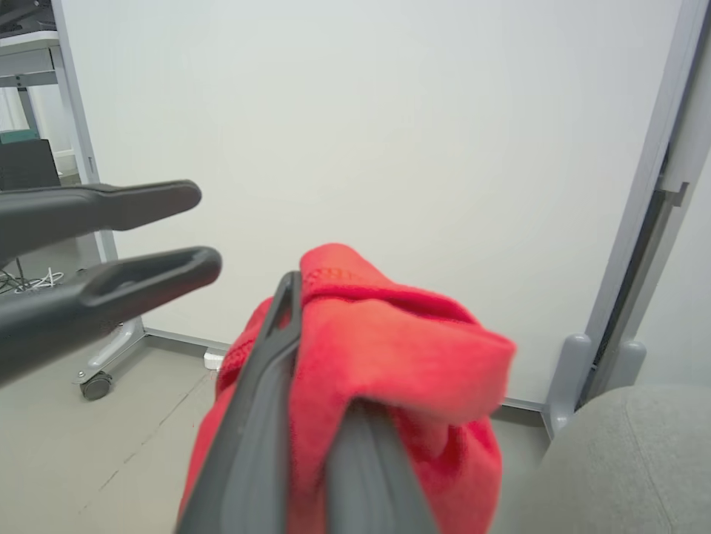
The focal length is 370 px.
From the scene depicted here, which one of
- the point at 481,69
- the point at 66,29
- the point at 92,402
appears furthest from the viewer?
the point at 92,402

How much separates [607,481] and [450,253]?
37.8 centimetres

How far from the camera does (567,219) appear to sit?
1.919 feet

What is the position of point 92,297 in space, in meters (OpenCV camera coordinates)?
(-0.055, 0.007, 0.069)

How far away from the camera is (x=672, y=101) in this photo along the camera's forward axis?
0.500 m

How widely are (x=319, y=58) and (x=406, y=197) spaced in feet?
0.847

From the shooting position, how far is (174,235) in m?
0.746

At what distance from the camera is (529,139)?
0.549 meters

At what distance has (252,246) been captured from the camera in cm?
71.6

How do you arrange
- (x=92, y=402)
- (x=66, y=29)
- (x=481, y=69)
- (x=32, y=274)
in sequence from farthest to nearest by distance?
(x=32, y=274), (x=92, y=402), (x=66, y=29), (x=481, y=69)

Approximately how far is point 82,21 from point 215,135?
1.092 feet

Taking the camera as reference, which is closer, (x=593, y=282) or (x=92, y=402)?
(x=593, y=282)

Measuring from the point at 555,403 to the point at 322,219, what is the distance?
1.813 feet

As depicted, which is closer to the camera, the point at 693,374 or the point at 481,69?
the point at 481,69

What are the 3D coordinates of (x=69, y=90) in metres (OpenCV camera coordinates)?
(-0.582, -0.363, 0.654)

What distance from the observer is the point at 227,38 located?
56.6 cm

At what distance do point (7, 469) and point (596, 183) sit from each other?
3.691 ft

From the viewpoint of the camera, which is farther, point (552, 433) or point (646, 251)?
point (552, 433)

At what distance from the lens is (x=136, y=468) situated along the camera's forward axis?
619 mm

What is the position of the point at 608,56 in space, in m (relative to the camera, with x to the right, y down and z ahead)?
(0.327, -0.272, 0.492)

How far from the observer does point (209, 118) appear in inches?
24.61

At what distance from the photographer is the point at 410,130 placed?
22.58 inches

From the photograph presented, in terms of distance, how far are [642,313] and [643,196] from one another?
196 millimetres
